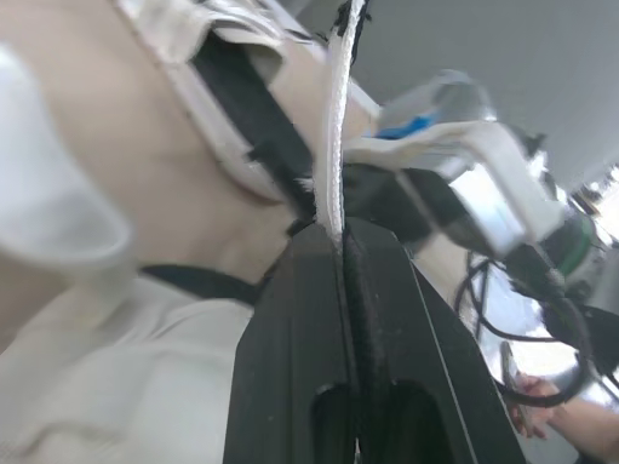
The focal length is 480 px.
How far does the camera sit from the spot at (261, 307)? 71 mm
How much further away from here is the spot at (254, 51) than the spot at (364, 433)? 323 mm
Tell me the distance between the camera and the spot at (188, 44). 327 mm
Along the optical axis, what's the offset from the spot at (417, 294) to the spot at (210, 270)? 155 mm
